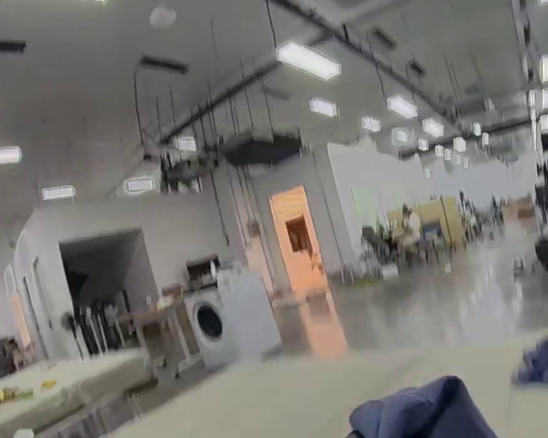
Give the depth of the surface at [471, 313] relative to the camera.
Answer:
The depth at the surface at [471, 313] is 2.70 metres.
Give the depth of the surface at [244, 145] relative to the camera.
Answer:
The depth at the surface at [244, 145] is 7.44 metres.
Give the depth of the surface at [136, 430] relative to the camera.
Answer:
The depth at the surface at [136, 430] is 1.00 metres.
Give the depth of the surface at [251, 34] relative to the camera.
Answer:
The depth at the surface at [251, 34] is 6.56 metres.
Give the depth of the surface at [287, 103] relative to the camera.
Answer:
The depth at the surface at [287, 103] is 8.59 metres.
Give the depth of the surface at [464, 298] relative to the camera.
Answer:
The depth at the surface at [464, 298] is 3.25 metres.
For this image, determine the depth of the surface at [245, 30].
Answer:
The distance between the lens and the surface at [245, 30] is 6.41 metres.
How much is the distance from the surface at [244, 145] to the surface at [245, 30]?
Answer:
A string stretched from the surface at [244, 145] to the surface at [245, 30] would measure 2.28 metres.
